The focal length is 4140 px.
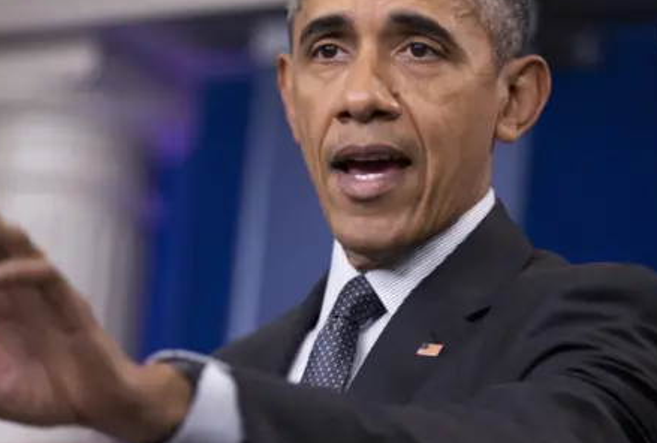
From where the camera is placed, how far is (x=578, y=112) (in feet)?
39.8

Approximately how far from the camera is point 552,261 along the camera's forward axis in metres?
4.18

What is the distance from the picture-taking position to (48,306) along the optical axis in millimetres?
2697

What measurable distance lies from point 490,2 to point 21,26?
30.6 feet

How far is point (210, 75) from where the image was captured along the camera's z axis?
1369 cm

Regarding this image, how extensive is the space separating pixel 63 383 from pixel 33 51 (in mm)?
10956

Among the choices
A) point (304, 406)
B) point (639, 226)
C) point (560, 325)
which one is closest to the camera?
point (304, 406)

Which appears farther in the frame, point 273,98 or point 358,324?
point 273,98

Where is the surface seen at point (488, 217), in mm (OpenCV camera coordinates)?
(165, -4, 4262)

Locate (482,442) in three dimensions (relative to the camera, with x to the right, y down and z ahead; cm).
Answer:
(12, 17, 315)

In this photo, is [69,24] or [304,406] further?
[69,24]

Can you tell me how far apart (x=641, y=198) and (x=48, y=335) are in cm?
919

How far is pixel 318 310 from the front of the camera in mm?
4384

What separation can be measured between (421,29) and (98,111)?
371 inches

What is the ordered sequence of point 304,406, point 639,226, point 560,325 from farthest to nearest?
1. point 639,226
2. point 560,325
3. point 304,406

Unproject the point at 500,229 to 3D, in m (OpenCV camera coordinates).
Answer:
(0.18, 0.01, 4.22)

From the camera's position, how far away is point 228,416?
2.94 metres

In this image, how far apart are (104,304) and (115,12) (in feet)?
3.06

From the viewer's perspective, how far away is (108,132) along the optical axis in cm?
1362

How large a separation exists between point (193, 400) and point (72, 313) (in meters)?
0.24

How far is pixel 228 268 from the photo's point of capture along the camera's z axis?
12.8m

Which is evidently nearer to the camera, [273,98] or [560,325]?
[560,325]

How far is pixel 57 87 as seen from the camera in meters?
13.5
